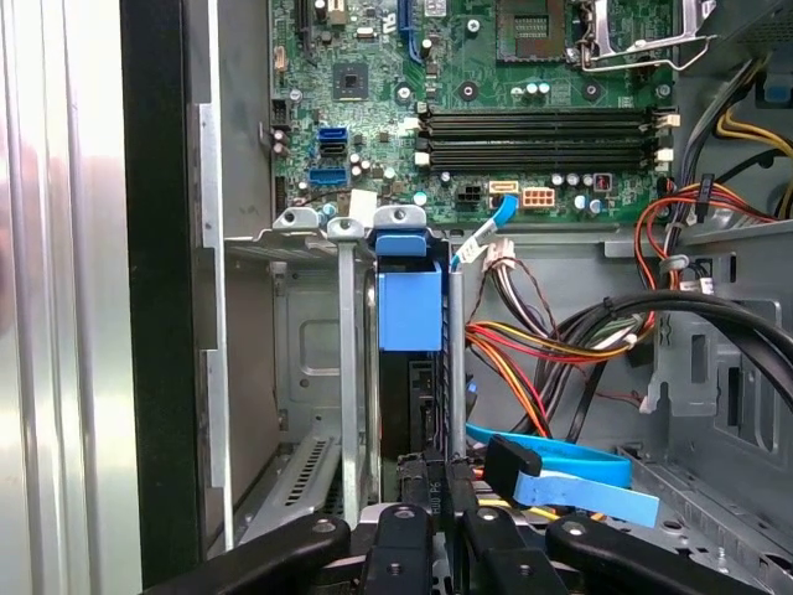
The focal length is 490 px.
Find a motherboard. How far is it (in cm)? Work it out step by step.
Pixel: (444, 105)
Endpoints: (271, 113), (669, 113)
Size in the image = 669 - 271 = 398 px
Real size ~ 24.0 cm
Distance = focal length * real size / size in the image = 490 * 24.0 / 398 = 29.5 cm
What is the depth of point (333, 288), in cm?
32.2
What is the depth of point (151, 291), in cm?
14.9
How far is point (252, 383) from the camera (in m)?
0.262
